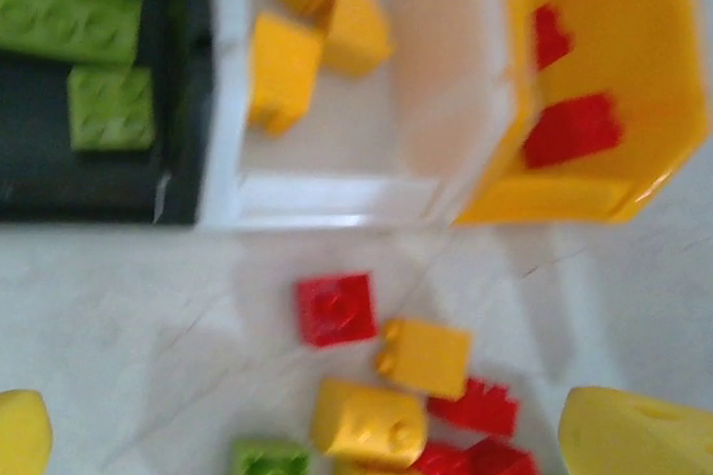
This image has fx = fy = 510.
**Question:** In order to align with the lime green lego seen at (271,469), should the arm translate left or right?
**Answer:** left

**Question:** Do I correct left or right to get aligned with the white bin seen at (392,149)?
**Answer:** right

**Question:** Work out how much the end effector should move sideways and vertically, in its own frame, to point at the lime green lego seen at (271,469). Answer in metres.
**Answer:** 0.013 m left / 0.118 m down

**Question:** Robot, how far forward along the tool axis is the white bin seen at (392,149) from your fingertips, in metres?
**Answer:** around 0.196 m

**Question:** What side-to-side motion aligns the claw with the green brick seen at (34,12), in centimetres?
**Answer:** 11.0 cm left

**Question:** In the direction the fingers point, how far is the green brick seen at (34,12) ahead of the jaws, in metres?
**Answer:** around 0.159 m

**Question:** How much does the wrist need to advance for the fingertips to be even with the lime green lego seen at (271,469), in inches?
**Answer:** around 3.2 in

